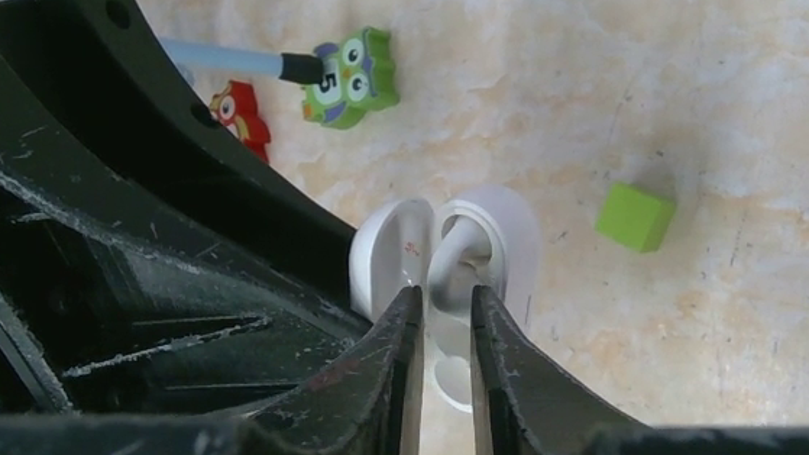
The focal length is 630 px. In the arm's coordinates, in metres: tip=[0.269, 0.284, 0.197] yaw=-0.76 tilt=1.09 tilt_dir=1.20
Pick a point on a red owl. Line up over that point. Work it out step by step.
Red owl: pixel (236, 109)
Going straight down, the gripper lands at: (676, 285)
Offset right in the image ≈ -0.308 m
Offset up in the image ≈ 0.122 m
Image right, in the arm's axes = (cos(yaw), sin(yaw)) = (cos(-0.76), sin(-0.76)) = (0.725, -0.689)
Image up, in the arm's axes = (-sin(yaw), cos(yaw)) = (0.689, 0.725)
Move = offset right × image right + offset up × image up = -0.308 × (0.725, -0.689) + 0.122 × (0.689, 0.725) = (-0.139, 0.301) m
Target = tip + move = (0.269, 0.284) + (-0.139, 0.301) = (0.130, 0.585) m
Distance to move = √((-0.139)² + 0.301²) = 0.332 m
Lined up already (within 0.02 m)? 0.332 ≥ 0.02, so no
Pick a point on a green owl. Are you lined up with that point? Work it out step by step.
Green owl: pixel (355, 90)
Going straight down, the gripper lands at: (676, 285)
Offset right in the image ≈ -0.187 m
Offset up in the image ≈ 0.117 m
Image right, in the arm's axes = (cos(yaw), sin(yaw)) = (cos(-0.76), sin(-0.76)) = (0.725, -0.689)
Image up, in the arm's axes = (-sin(yaw), cos(yaw)) = (0.689, 0.725)
Move = offset right × image right + offset up × image up = -0.187 × (0.725, -0.689) + 0.117 × (0.689, 0.725) = (-0.055, 0.214) m
Target = tip + move = (0.269, 0.284) + (-0.055, 0.214) = (0.214, 0.498) m
Distance to move = √((-0.055)² + 0.214²) = 0.221 m
Lined up (within 0.02 m)? 0.221 ≥ 0.02, so no
